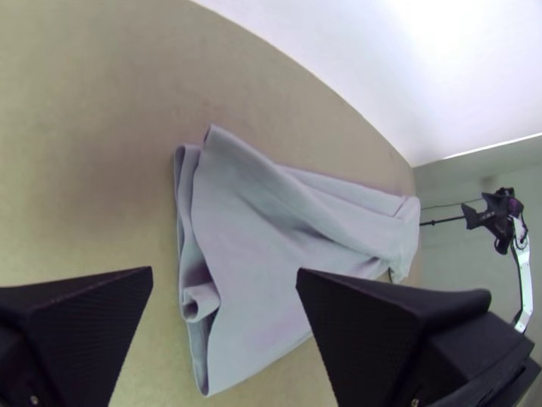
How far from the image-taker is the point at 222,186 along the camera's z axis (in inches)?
7.88

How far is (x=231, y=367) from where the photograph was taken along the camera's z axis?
0.591ft

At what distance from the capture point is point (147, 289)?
0.302 feet

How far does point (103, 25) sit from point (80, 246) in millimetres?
174

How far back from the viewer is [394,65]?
0.399 m

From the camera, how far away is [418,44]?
336 mm

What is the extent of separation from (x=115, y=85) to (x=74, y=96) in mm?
32

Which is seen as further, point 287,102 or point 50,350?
point 287,102

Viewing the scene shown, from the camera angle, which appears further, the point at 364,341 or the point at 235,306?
the point at 235,306

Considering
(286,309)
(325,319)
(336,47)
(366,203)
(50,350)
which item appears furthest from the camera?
(366,203)

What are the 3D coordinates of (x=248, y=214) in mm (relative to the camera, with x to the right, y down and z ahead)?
(-19, 9, 217)

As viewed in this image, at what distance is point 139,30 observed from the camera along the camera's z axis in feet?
0.538

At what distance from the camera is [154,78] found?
17.1cm

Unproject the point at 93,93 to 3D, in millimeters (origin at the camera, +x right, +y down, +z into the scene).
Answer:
(-115, -76, 133)

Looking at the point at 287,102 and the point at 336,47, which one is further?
the point at 336,47

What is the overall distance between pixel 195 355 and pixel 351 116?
46.7 centimetres

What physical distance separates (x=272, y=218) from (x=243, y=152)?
0.213 feet

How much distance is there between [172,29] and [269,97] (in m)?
0.131

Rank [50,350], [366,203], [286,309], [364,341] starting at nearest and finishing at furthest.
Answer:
[50,350], [364,341], [286,309], [366,203]

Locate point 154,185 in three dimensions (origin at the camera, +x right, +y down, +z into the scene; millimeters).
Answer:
(-77, -13, 162)

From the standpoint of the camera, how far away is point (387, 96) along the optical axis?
506mm

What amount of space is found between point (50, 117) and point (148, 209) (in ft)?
0.302

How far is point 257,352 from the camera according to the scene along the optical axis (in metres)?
0.202
